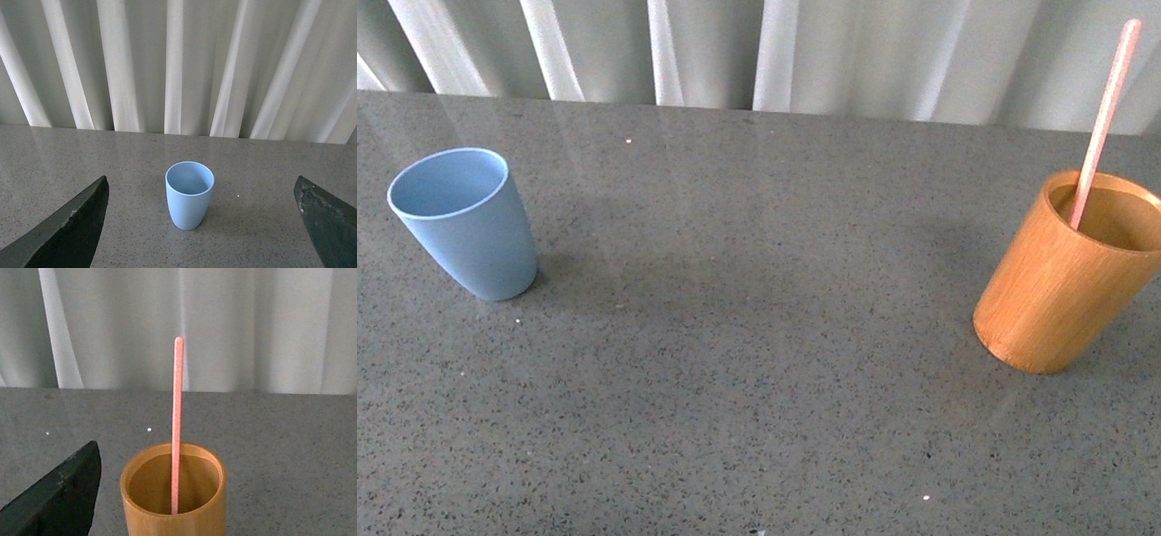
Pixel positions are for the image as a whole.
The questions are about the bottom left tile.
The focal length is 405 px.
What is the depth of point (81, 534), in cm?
9.1
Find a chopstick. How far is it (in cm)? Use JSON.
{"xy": [176, 419], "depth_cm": 33.6}
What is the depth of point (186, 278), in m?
0.544
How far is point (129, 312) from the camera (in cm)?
61.9
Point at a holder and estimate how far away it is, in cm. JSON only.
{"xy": [176, 530], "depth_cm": 28.6}
